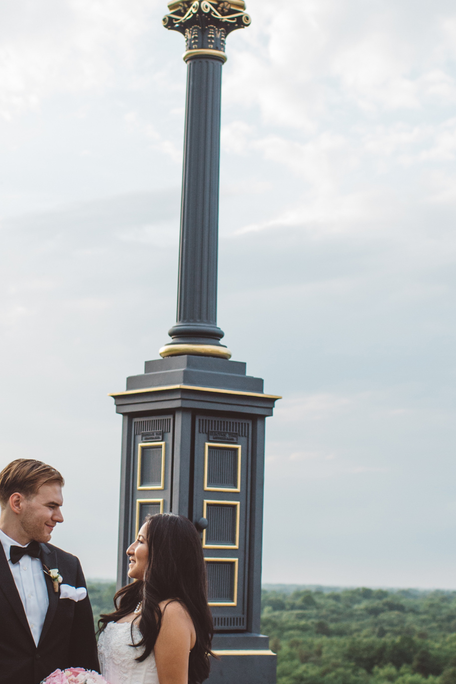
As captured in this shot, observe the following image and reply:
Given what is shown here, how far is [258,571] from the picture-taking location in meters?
7.23

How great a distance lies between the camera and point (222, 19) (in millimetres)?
7647

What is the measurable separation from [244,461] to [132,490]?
2.30 ft

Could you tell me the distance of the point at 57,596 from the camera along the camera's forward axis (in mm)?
4428

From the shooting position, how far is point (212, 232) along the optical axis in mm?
7521

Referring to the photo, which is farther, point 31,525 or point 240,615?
point 240,615

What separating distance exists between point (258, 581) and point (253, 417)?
978mm

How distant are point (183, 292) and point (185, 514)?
1391 millimetres

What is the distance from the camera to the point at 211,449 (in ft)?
23.4

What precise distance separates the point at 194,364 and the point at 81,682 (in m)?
3.20

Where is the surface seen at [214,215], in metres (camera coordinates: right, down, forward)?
(-0.09, -0.78, 7.55)

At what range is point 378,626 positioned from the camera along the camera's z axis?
6366cm

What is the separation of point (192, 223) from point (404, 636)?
52.1 m

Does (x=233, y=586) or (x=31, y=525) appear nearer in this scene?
(x=31, y=525)

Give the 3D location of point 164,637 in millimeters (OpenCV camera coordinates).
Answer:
(-228, 1047, 4266)

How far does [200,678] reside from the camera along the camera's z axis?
4.48m

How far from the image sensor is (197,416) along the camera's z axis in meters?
7.09

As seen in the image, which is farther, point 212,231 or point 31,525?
point 212,231

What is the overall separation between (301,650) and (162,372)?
46.3 m

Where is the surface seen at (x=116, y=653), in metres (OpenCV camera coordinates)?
(-0.41, 1.15, 4.42)

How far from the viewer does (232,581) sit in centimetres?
713
